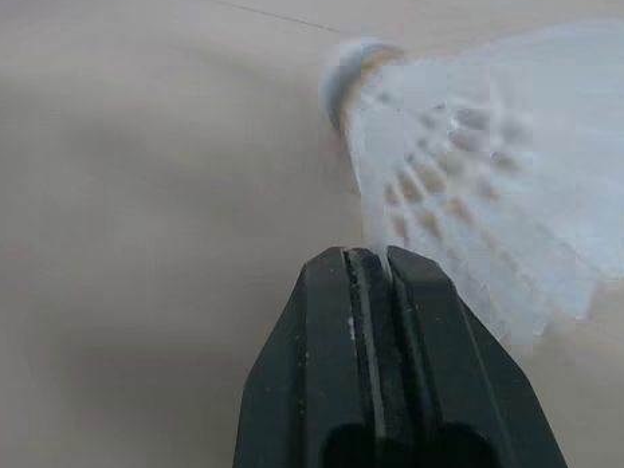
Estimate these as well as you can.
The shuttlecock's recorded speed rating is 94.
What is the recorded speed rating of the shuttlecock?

The recorded speed rating of the shuttlecock is 94.

Tell me how far it is between the surface at (380, 288) and the white shuttlecock at (520, 162). (in cm)

7.0 centimeters

Camera distance of the surface at (380, 288)? (in cm)

7.6 centimeters

Can you tell how far the white shuttlecock at (520, 162) is from the camera? (in cm)

12.8 centimeters

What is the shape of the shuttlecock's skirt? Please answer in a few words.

A flared cone.

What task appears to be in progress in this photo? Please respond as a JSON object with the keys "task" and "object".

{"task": "approaching an object, possibly to grasp it", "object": "shuttlecock"}

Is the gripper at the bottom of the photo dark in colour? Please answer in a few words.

Yes, it is dark.

